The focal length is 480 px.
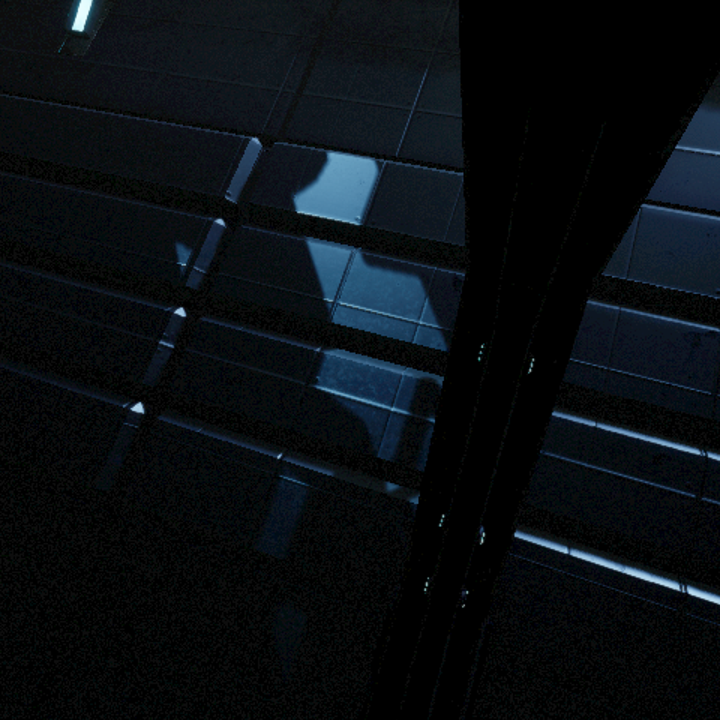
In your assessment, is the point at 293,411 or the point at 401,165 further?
the point at 401,165

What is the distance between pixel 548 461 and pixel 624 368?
922 mm

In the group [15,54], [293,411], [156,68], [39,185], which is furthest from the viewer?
[15,54]

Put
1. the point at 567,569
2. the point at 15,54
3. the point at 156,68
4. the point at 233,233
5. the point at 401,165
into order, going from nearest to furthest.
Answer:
the point at 567,569 → the point at 401,165 → the point at 233,233 → the point at 156,68 → the point at 15,54

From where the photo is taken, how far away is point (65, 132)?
5.43 m

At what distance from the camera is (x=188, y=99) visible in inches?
216

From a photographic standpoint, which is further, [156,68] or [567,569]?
[156,68]

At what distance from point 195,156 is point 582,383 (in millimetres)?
4242

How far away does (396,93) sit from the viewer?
4.89 metres

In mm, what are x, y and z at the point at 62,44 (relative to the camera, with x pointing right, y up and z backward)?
(-3603, 3855, -6159)

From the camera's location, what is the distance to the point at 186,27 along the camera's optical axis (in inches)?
229

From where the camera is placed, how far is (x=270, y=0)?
564 cm

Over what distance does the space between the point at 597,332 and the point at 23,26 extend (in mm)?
7829

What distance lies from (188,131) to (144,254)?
140cm

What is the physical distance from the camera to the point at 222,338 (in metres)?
4.31

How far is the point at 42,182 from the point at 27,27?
2.70m

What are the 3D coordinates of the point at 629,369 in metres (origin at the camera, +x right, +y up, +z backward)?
(2.04, -0.08, -3.46)

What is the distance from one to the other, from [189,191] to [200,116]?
1136mm

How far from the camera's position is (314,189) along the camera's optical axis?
4.53 m

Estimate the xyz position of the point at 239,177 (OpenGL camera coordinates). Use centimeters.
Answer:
(-116, 178, -480)

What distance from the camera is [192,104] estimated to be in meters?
5.45

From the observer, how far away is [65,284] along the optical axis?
191 inches

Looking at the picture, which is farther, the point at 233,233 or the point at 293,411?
the point at 233,233
